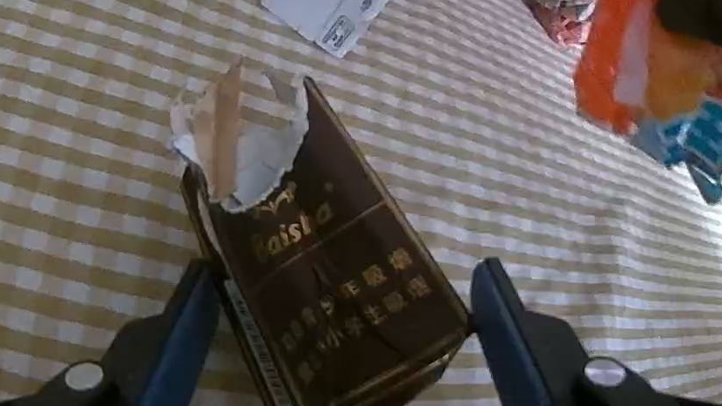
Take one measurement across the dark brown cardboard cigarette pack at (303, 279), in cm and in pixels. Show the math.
Physical size ~ 4.4 cm
Endpoints: (232, 327), (402, 213)
Size in the image = sqrt((402 - 232)**2 + (327 - 213)**2) = 205 px
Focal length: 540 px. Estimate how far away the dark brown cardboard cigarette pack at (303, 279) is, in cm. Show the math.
Distance from the camera = focal length * physical size / size in the image = 540 * 4.4 / 205 = 11.6 cm
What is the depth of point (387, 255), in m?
0.109
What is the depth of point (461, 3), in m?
0.273
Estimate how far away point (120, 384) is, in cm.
7.2
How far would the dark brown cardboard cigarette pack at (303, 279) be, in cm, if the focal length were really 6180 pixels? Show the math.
Distance from the camera = focal length * physical size / size in the image = 6180 * 4.4 / 205 = 132.6 cm
